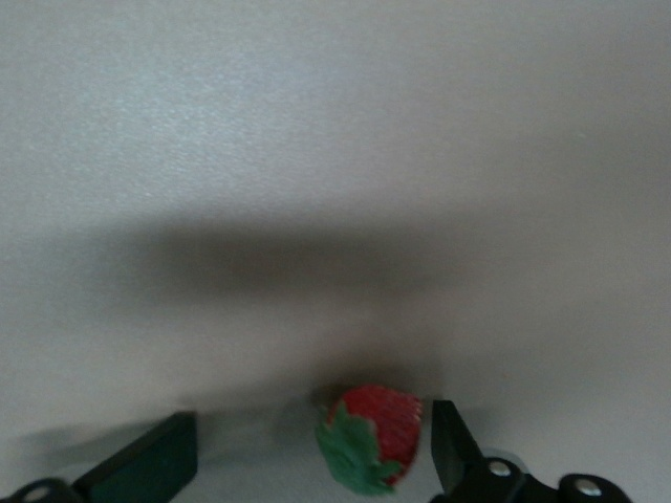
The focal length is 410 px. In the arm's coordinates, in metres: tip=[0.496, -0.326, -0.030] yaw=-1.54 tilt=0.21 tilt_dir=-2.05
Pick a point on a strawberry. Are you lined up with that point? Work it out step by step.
Strawberry: at (369, 432)
Spot straight below the gripper: (313, 409)
Gap right in the image ≈ 0.013 m
Gap up in the image ≈ 0.018 m, after correcting for the viewing angle (in raw pixels, the point is below the landing spot)
Image right, in the arm's axes = (cos(yaw), sin(yaw)) = (cos(-1.54), sin(-1.54)) = (0.031, -1.000)
Image up, in the arm's axes = (-sin(yaw), cos(yaw)) = (1.000, 0.031)
Move = gap right · image right + gap up · image up = 0.013 · (0.031, -1.000) + 0.018 · (1.000, 0.031) = (0.018, -0.012) m
Goal = tip + move = (0.496, -0.326) + (0.018, -0.012) = (0.514, -0.338) m
Distance to move = √(0.018² + (-0.012)²) = 0.022 m
Lined up (within 0.02 m)? 0.022 ≥ 0.02, so no
